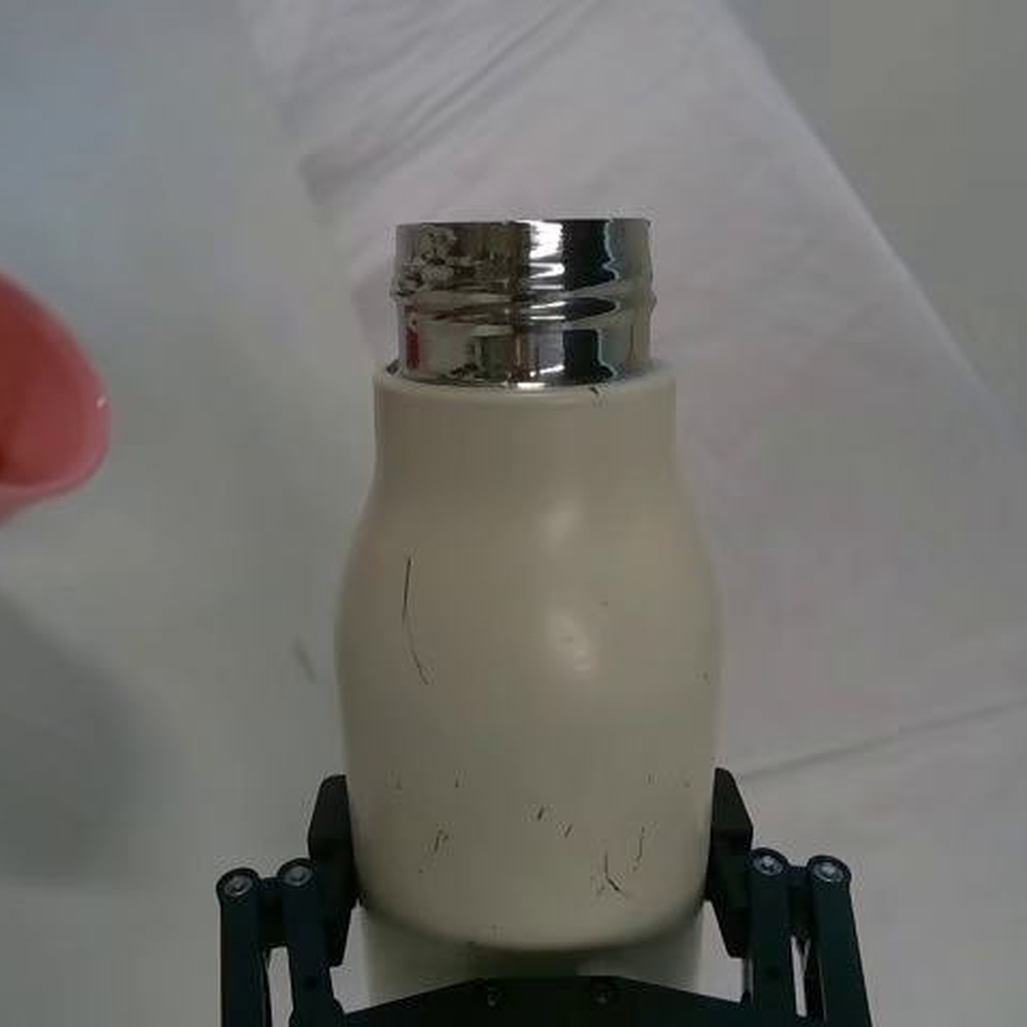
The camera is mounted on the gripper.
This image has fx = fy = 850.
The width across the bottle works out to 6.0 cm.
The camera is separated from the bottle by 12.1 cm.
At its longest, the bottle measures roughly 11.3 cm.
